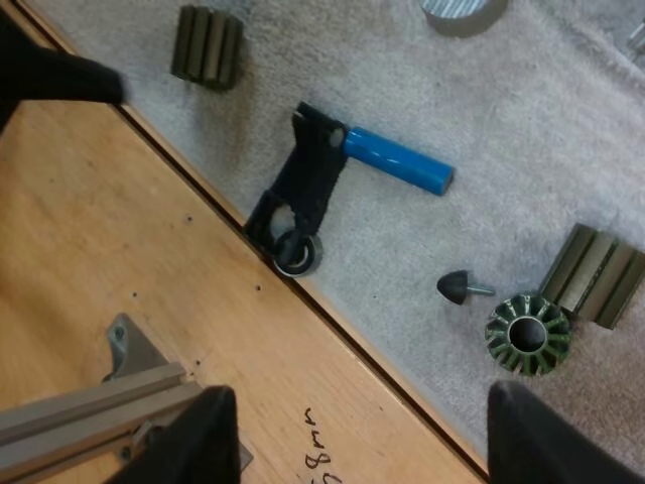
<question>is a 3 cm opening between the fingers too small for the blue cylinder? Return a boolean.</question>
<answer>false</answer>
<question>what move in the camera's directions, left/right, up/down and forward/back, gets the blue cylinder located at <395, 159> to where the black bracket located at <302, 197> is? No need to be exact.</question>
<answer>left: 5 cm, down: 2 cm, forward: 2 cm</answer>
